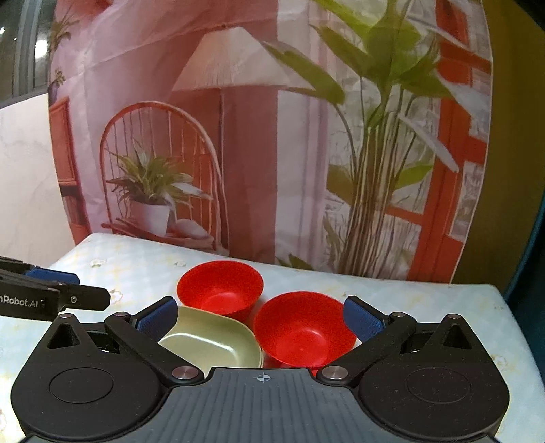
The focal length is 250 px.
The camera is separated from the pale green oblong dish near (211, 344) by 281 mm.
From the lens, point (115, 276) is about 419 mm away.
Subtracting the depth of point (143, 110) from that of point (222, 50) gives -108 mm.
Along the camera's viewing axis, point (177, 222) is 588 mm out.
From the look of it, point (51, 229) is 831 mm from the camera.
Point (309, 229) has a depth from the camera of 489 mm.
